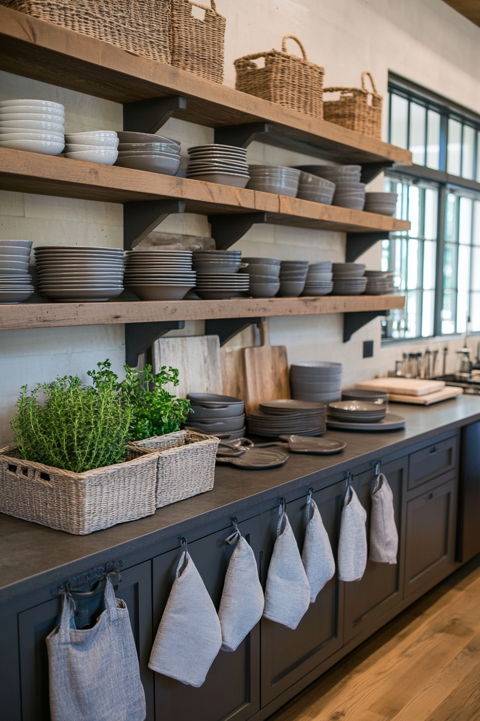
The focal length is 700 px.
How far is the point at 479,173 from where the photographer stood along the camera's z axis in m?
5.62

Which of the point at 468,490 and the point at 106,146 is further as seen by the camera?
the point at 468,490

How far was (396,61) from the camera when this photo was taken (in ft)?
13.3

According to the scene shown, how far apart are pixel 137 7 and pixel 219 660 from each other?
1901 mm

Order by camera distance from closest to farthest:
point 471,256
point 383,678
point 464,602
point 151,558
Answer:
1. point 151,558
2. point 383,678
3. point 464,602
4. point 471,256

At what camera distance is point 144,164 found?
2152mm

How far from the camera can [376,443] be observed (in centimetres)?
273

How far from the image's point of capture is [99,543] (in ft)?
5.34

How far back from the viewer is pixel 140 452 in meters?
1.94

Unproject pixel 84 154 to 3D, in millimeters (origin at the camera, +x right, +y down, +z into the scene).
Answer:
(-436, -578, 1978)

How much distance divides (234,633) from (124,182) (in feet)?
4.34

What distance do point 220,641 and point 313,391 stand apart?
1.54 meters

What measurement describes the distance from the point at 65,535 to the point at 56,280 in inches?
27.9

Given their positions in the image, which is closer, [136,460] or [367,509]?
[136,460]

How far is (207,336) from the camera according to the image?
2.80 metres

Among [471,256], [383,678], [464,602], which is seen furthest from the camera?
[471,256]

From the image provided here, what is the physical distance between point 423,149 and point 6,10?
355 centimetres

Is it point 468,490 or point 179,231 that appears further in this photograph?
point 468,490

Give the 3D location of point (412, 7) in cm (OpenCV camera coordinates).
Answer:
(102, -208, 415)

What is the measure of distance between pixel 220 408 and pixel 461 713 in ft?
4.40

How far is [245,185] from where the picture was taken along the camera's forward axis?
2.57m

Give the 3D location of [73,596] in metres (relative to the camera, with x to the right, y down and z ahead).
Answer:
(-0.37, 0.53, 1.57)

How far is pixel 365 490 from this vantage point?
264cm
